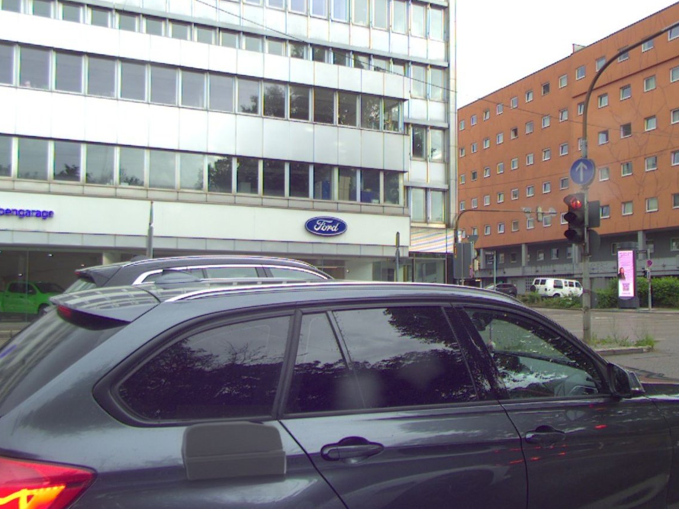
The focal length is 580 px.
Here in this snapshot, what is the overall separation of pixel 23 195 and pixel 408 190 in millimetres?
19998

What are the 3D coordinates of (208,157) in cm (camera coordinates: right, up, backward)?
(-651, 460, -2870)

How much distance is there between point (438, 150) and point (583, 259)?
3892cm

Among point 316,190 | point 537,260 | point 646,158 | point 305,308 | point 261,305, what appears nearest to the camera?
point 261,305

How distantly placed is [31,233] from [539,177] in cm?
6384

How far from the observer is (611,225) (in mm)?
63835

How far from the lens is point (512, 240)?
3168 inches

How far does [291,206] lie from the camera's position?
26604 mm

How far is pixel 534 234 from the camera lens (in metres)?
74.2

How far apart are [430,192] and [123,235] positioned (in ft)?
63.6

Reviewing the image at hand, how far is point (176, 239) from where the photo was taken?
24434mm

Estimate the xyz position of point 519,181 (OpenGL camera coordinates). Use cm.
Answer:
(2315, 899, -7674)

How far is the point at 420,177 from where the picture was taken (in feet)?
112

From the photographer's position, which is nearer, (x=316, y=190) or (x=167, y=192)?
(x=167, y=192)

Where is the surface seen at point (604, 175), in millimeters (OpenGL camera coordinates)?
(28592, 8186, -64945)

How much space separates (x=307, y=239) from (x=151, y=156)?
7.85 metres

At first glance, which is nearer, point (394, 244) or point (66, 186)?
point (66, 186)

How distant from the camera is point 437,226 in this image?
34.0 metres

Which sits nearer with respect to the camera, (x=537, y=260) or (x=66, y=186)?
(x=66, y=186)

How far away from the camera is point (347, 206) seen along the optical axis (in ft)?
91.5

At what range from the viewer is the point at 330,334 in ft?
10.6

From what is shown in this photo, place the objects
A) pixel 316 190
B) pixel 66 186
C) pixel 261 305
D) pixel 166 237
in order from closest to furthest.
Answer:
pixel 261 305 → pixel 66 186 → pixel 166 237 → pixel 316 190

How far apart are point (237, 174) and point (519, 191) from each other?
5523 cm
